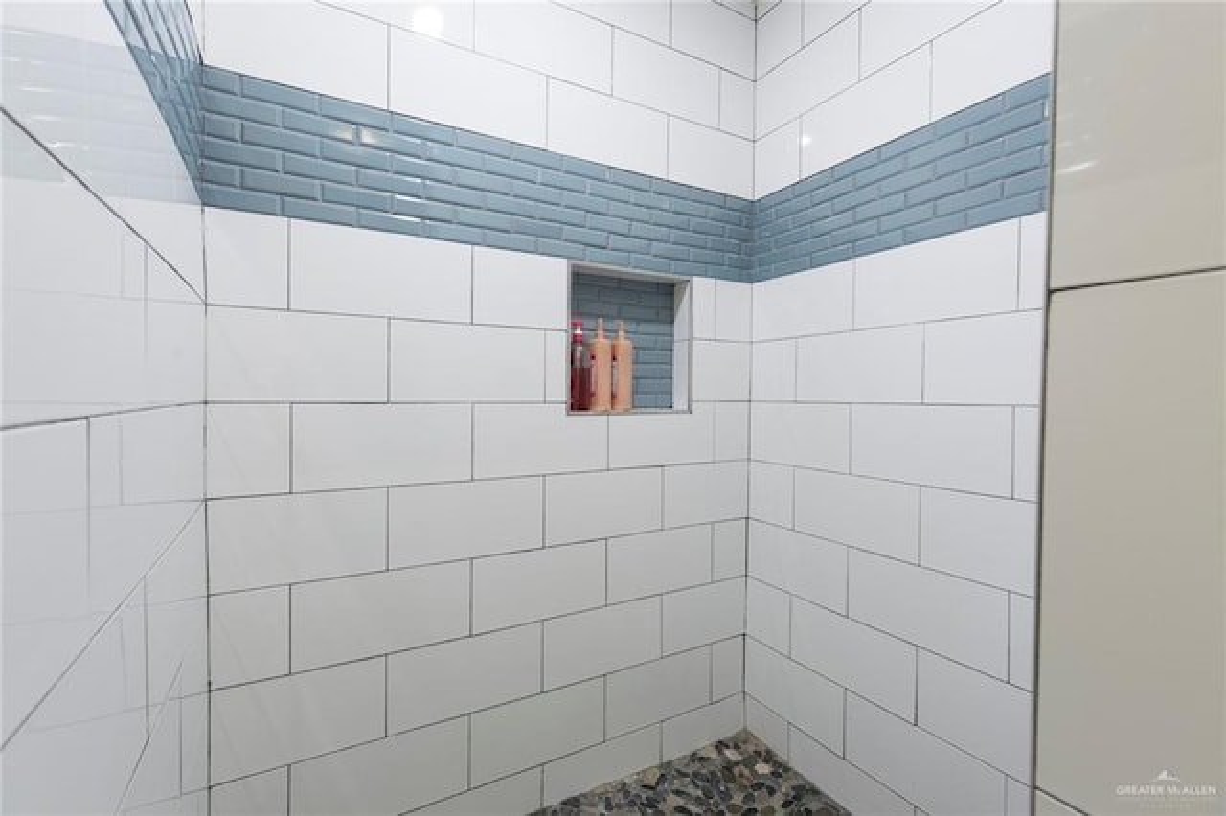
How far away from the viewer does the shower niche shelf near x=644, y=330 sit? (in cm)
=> That's 180.7 centimetres.
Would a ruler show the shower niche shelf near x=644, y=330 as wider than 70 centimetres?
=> no
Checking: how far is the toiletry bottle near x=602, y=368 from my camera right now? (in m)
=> Estimated at 1.682 metres.
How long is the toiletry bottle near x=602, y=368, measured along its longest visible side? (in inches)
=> Approximately 9.2 inches.
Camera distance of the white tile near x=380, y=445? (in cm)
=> Somewhere near 135.9 centimetres.
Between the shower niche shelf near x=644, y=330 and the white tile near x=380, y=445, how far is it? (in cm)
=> Estimated: 78.5 centimetres.
